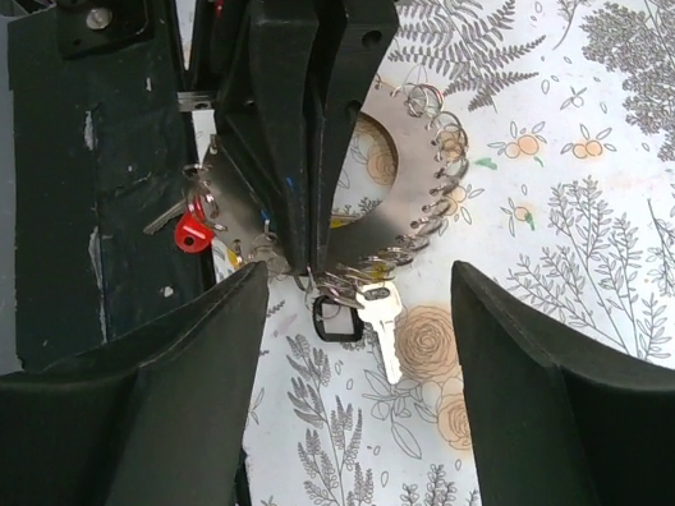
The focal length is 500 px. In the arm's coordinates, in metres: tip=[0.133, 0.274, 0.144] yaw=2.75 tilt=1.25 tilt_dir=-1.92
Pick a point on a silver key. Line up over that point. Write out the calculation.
Silver key: pixel (387, 339)
Where the gripper would land: (389, 331)
Gap right in the picture: about 0.000 m
Gap up in the picture: about -0.004 m
Picture right, in the arm's axes = (cos(yaw), sin(yaw)) = (cos(2.75), sin(2.75)) = (-0.924, 0.382)
Picture up, in the arm's axes = (-sin(yaw), cos(yaw)) = (-0.382, -0.924)
Move = gap right * picture right + gap up * picture up = 0.000 * (-0.924, 0.382) + (-0.004) * (-0.382, -0.924) = (0.002, 0.004) m
Goal = tip + move = (0.133, 0.274) + (0.002, 0.004) = (0.135, 0.278) m
Length of the move = sqrt(0.002^2 + 0.004^2) = 0.004 m
Lined up before moving (within 0.02 m)? 0.004 < 0.02, so yes
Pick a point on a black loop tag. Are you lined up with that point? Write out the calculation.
Black loop tag: pixel (336, 314)
Where the gripper would land: (389, 331)
Gap right in the picture: about -0.027 m
Gap up in the picture: about 0.007 m
Picture right, in the arm's axes = (cos(yaw), sin(yaw)) = (cos(2.75), sin(2.75)) = (-0.924, 0.382)
Picture up, in the arm's axes = (-sin(yaw), cos(yaw)) = (-0.382, -0.924)
Move = gap right * picture right + gap up * picture up = -0.027 * (-0.924, 0.382) + 0.007 * (-0.382, -0.924) = (0.022, -0.017) m
Goal = tip + move = (0.133, 0.274) + (0.022, -0.017) = (0.155, 0.257) m
Length of the move = sqrt(0.022^2 + (-0.017)^2) = 0.028 m
Lined up (within 0.02 m)? 0.028 >= 0.02, so no
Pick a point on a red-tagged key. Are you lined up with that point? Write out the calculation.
Red-tagged key: pixel (189, 233)
Where the gripper would land: (389, 331)
Gap right in the picture: about -0.114 m
Gap up in the picture: about 0.056 m
Picture right, in the arm's axes = (cos(yaw), sin(yaw)) = (cos(2.75), sin(2.75)) = (-0.924, 0.382)
Picture up, in the arm's axes = (-sin(yaw), cos(yaw)) = (-0.382, -0.924)
Move = gap right * picture right + gap up * picture up = -0.114 * (-0.924, 0.382) + 0.056 * (-0.382, -0.924) = (0.084, -0.095) m
Goal = tip + move = (0.133, 0.274) + (0.084, -0.095) = (0.217, 0.179) m
Length of the move = sqrt(0.084^2 + (-0.095)^2) = 0.127 m
Lined up (within 0.02 m)? 0.127 >= 0.02, so no
